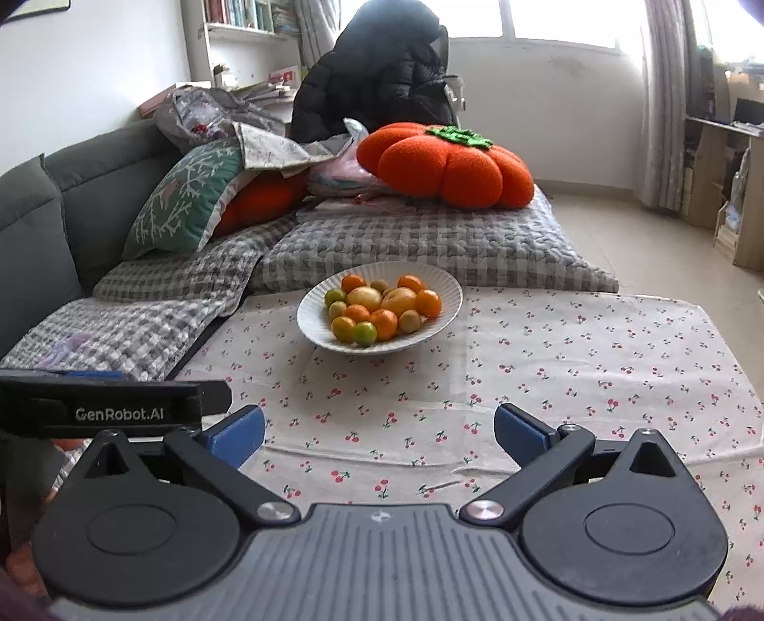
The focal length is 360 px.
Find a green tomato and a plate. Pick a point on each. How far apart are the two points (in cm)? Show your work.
Green tomato: at (364, 335), depth ≈ 39.3 cm
Plate: at (314, 322), depth ≈ 45.0 cm
Gap in the image plane ≈ 6.8 cm
Depth gap = 45.0 − 39.3 = 5.7 cm
Total distance = √(gap in the image plane² + depth gap²) = √(6.8² + 5.7²) = 8.9 cm
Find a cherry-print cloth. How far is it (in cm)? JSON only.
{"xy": [399, 428], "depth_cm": 33.4}
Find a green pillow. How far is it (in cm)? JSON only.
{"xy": [179, 219], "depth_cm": 59.8}
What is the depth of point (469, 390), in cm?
35.7
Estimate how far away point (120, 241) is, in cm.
74.9
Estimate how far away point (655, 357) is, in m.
0.345
